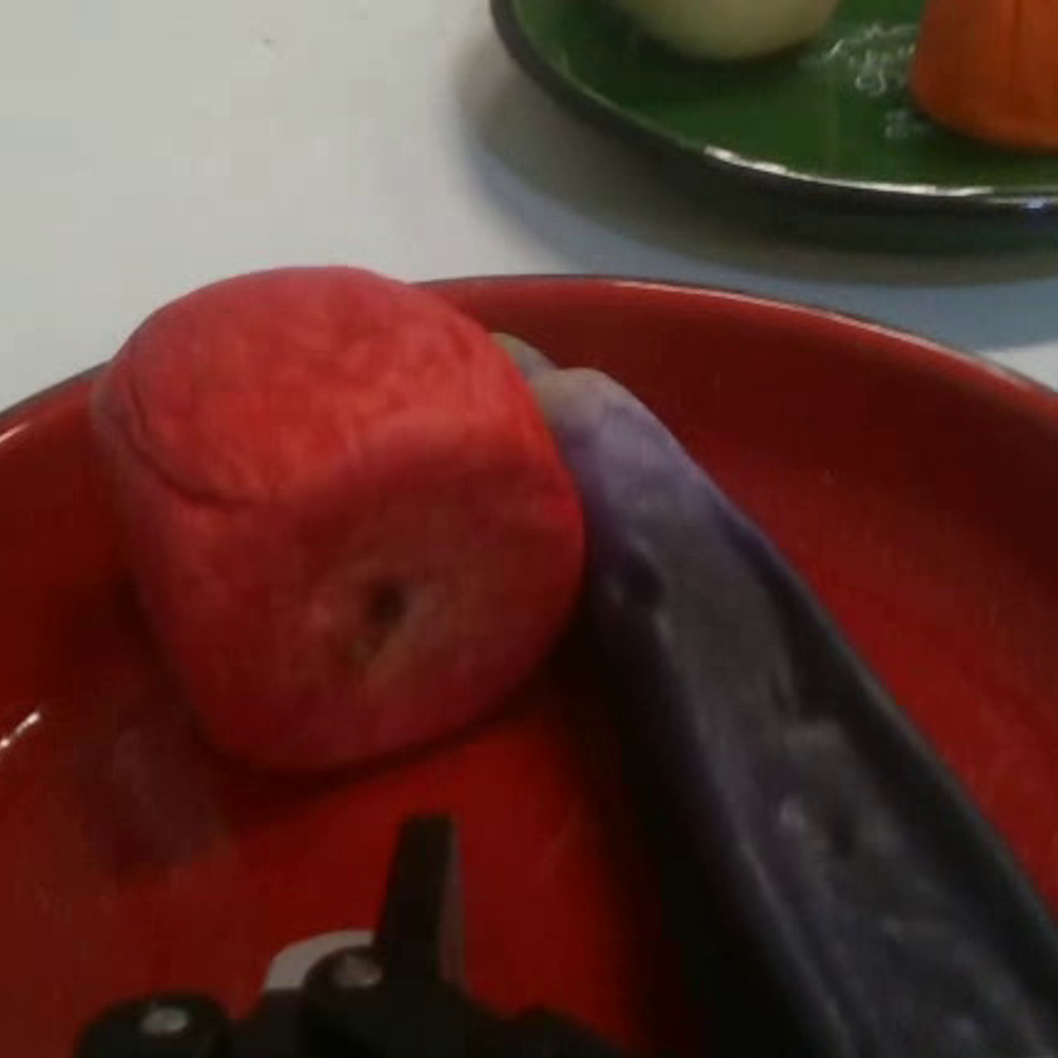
[request] Would you say the red lumpy fruit at (348, 513) is wider than 35 mm? Yes or no?
[reply] yes
[request] Compare the depth of the red lumpy fruit at (348, 513) and the green plate at (816, 133); which is closer to the camera?
[reply] the red lumpy fruit
